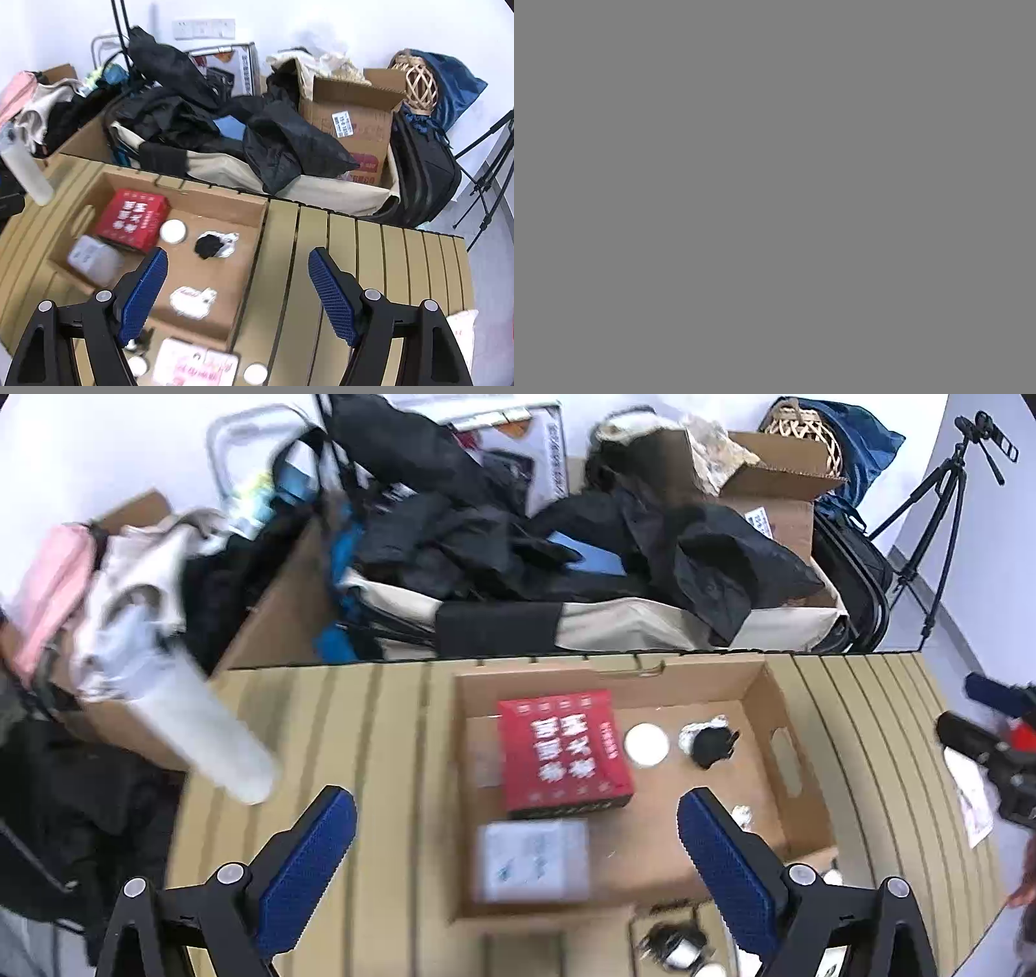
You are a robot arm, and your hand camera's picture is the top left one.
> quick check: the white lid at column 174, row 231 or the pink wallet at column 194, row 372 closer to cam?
pink wallet
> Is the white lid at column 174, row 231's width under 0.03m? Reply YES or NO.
NO
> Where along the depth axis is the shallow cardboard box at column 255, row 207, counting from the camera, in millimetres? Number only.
341
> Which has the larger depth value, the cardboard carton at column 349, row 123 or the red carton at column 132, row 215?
cardboard carton
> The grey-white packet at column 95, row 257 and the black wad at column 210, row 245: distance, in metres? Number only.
0.185
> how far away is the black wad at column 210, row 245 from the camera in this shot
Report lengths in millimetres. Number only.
329
